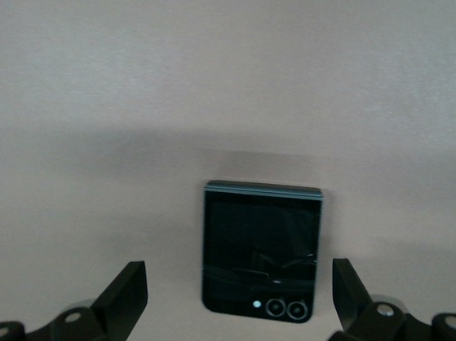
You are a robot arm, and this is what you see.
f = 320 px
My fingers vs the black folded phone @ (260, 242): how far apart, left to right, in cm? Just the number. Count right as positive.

1.1

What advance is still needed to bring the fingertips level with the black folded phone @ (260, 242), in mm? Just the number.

28

